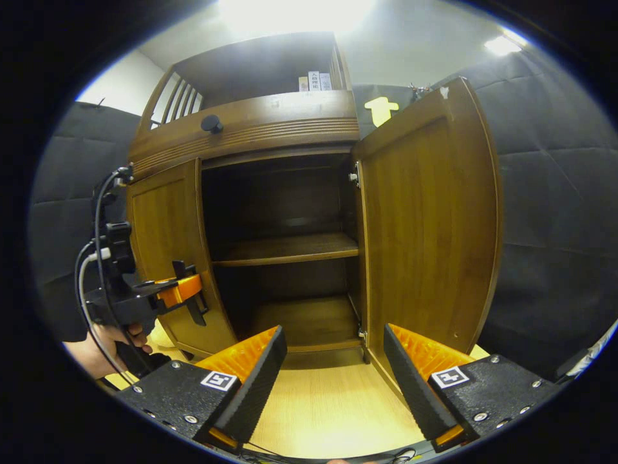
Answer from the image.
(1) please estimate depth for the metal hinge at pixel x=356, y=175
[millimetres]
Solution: Maybe 230 mm.
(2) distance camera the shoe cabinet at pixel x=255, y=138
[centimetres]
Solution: 22.7 cm, roughly.
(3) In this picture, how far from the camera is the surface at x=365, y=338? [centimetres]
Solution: Maybe 25.4 cm.
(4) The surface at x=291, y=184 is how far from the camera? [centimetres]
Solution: Depth: 45.4 cm.
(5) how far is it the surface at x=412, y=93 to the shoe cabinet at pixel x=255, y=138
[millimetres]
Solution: Somewhere around 882 mm.
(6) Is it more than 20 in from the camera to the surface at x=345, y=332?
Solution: No
